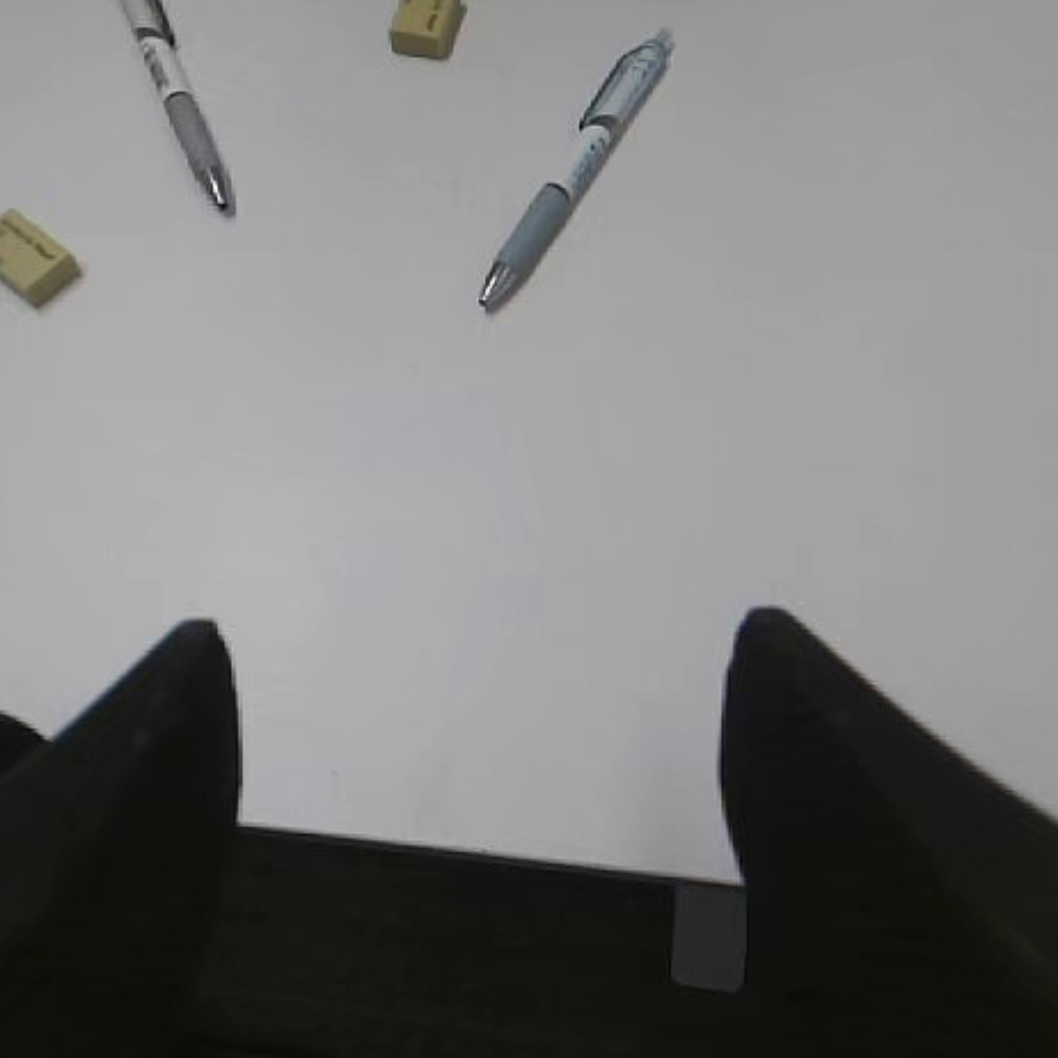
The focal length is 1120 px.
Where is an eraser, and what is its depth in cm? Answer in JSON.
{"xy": [12, 246], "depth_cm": 38.9}
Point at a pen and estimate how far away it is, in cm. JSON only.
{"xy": [637, 72], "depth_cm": 42.6}
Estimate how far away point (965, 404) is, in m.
0.37
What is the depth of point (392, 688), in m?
0.33
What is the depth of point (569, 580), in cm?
34.2
